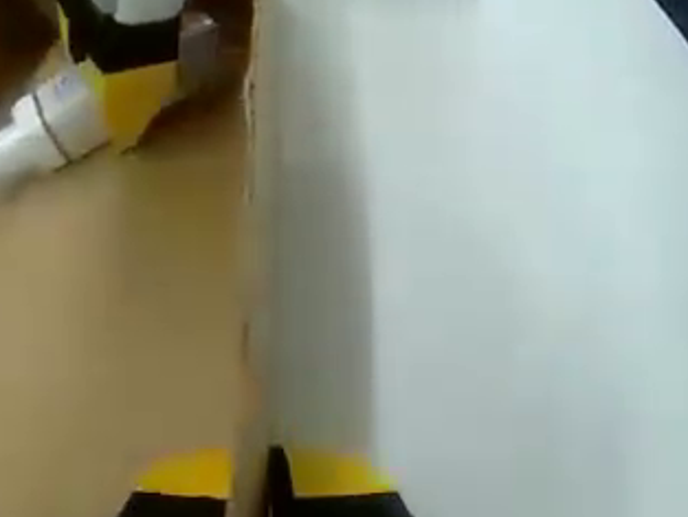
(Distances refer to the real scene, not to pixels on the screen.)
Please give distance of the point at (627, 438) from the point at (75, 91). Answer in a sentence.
The actual distance between the point at (627, 438) and the point at (75, 91) is close to 23.6 cm.
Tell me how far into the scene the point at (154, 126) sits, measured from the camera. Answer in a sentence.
The picture puts the point at (154, 126) at a depth of 17.5 cm.
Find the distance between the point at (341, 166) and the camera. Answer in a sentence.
The camera is separated from the point at (341, 166) by 17.3 cm.
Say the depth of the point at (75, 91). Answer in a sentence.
Relative to the camera, the point at (75, 91) sits at a depth of 14.5 cm.
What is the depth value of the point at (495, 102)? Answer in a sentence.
The point at (495, 102) has a depth from the camera of 19.3 cm.
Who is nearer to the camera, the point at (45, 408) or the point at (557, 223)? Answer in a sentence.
In the comparison between the point at (45, 408) and the point at (557, 223), the closer to the camera is the point at (45, 408).
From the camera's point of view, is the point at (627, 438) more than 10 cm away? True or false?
true
